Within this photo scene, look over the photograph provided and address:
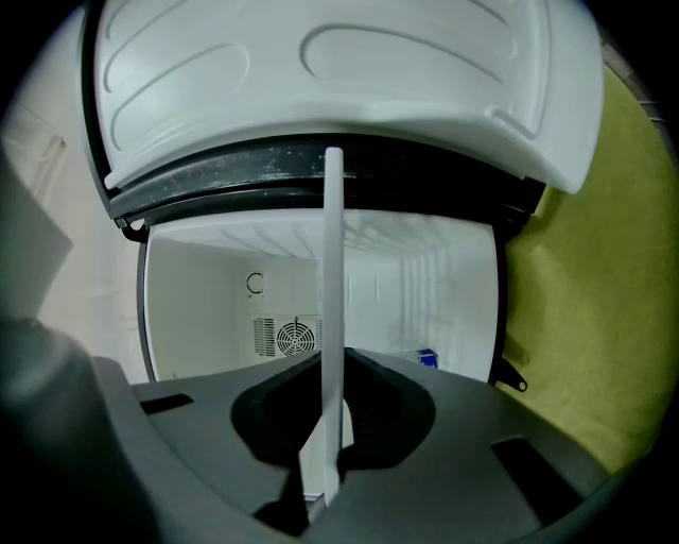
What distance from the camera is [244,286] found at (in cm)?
33.0

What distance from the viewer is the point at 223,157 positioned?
73 millimetres

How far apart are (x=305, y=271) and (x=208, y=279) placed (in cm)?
18.6

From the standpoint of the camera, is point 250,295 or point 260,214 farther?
point 250,295

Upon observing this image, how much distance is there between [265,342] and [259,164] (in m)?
0.35

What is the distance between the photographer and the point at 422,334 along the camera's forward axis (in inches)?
10.36

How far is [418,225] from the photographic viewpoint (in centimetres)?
15.3

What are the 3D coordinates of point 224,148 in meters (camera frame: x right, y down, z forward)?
(-0.068, -0.073, 0.071)

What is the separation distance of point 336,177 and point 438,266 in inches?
8.96

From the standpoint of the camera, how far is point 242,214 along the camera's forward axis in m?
0.13

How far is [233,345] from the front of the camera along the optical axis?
0.29 meters

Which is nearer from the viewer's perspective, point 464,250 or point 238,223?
point 238,223

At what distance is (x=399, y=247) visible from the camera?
230 millimetres

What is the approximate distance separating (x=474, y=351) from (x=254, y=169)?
287 mm

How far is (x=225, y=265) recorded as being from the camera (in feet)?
0.92

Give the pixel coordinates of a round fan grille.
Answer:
(290, 337)

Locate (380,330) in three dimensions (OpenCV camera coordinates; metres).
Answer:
(0.094, 0.136, 0.330)

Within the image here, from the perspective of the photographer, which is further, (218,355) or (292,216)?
(218,355)
